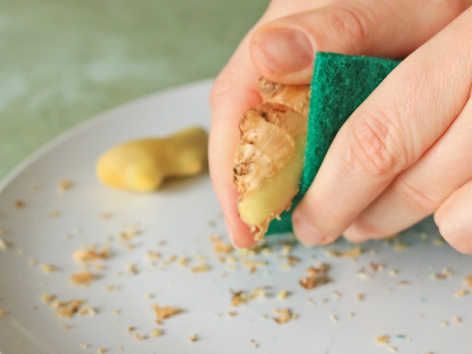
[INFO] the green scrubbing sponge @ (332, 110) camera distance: 308 millimeters
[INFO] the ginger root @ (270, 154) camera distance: 306 millimeters
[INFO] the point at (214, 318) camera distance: 328 millimeters
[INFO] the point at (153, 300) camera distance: 339 millimeters
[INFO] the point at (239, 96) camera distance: 349 millimeters
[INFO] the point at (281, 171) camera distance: 310 millimeters
